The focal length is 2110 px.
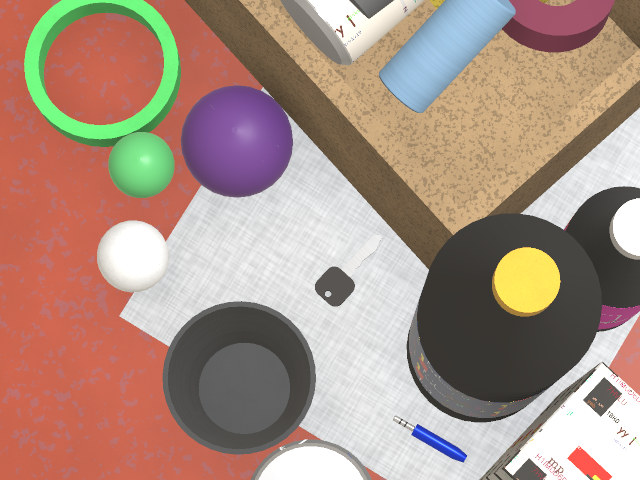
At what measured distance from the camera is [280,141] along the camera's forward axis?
1234 mm

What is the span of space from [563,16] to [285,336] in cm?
24.3

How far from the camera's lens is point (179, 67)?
4.207 feet

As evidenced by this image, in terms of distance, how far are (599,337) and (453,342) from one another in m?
0.267

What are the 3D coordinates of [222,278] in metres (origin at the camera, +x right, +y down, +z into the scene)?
(-0.059, 0.023, 1.276)

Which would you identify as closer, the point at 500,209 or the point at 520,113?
the point at 500,209

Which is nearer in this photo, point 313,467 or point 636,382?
point 313,467

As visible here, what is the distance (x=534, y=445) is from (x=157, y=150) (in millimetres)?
322

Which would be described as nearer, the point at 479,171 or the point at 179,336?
the point at 179,336

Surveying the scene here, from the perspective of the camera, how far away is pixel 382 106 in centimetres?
128.9

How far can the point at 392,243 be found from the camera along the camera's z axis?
4.195 ft

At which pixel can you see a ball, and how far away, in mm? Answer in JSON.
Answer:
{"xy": [132, 256], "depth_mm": 1235}

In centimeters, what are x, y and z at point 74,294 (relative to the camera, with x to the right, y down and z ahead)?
(-14.8, 3.3, 127.6)

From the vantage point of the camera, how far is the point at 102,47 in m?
1.300

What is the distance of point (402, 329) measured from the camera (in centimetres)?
127.1

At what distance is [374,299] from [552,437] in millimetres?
238

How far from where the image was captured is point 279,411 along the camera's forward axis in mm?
1260

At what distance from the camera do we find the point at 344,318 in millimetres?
1272
